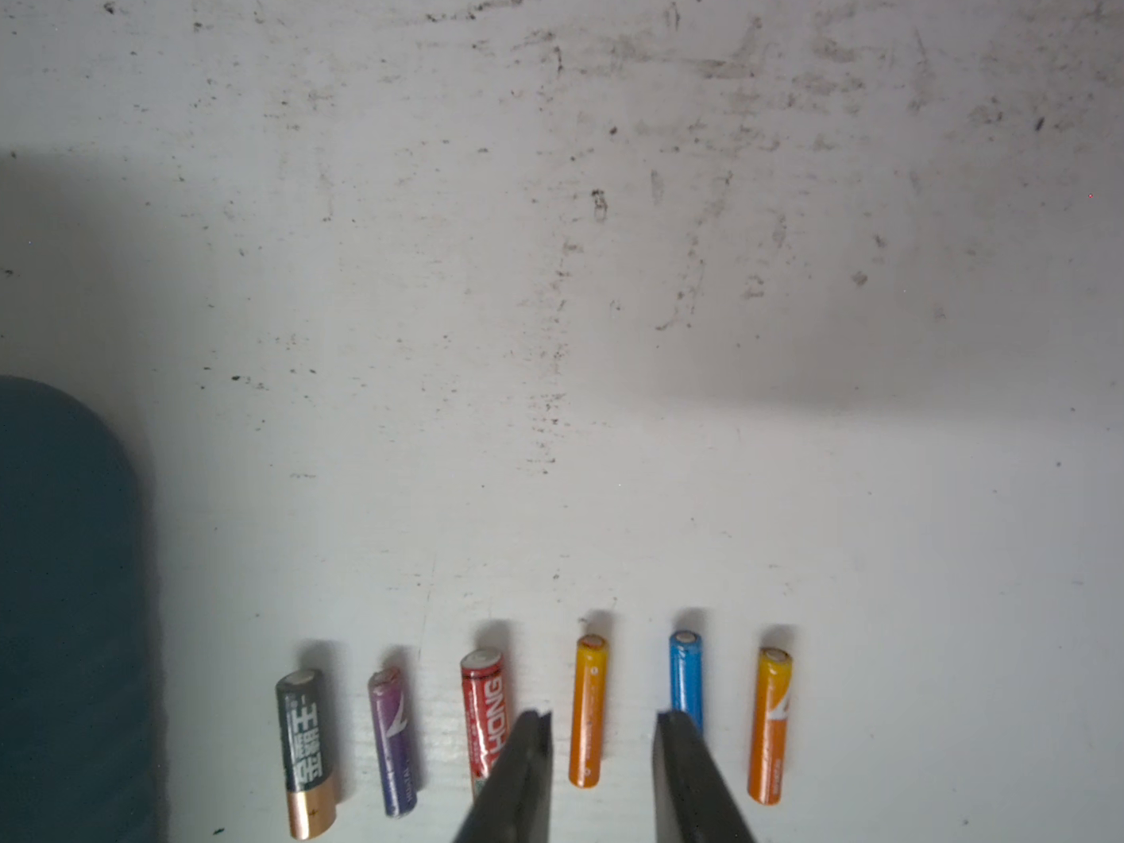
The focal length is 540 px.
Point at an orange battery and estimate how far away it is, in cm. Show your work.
Position in the image: (771, 699)
Edges: (763, 803), (776, 648)
Apparent size = √((776 - 763)² + (803 - 648)²) = 156 px
Physical size ≈ 4.6 cm
Depth = focal length × physical size / apparent size = 540 × 4.6 / 156 = 15.9 cm
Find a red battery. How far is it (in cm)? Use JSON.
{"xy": [485, 702], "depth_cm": 16.3}
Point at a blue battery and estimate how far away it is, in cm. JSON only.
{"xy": [686, 682], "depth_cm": 16.2}
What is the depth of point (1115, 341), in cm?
15.3
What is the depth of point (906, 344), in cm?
15.7
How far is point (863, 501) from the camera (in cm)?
16.1
